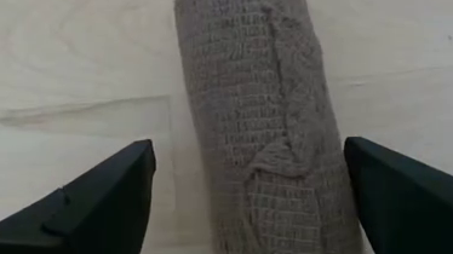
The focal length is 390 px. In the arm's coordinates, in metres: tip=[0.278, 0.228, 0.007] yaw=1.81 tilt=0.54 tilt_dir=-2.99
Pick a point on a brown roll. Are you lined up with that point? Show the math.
Brown roll: pixel (270, 122)
Spot straight below the gripper: (250, 151)
Error right in the image ~ 0.003 m
Error up in the image ~ 0.007 m
Image right, in the arm's axes = (cos(yaw), sin(yaw)) = (cos(1.81), sin(1.81)) = (-0.237, 0.972)
Image up, in the arm's axes = (-sin(yaw), cos(yaw)) = (-0.972, -0.237)
Move = error right * image right + error up * image up = 0.003 * (-0.237, 0.972) + 0.007 * (-0.972, -0.237) = (-0.008, 0.001) m
Target = tip + move = (0.278, 0.228) + (-0.008, 0.001) = (0.270, 0.229) m
Length of the move = sqrt((-0.008)**2 + 0.001**2) = 0.008 m
Lined up (within 0.02 m)? 0.008 < 0.02, so yes
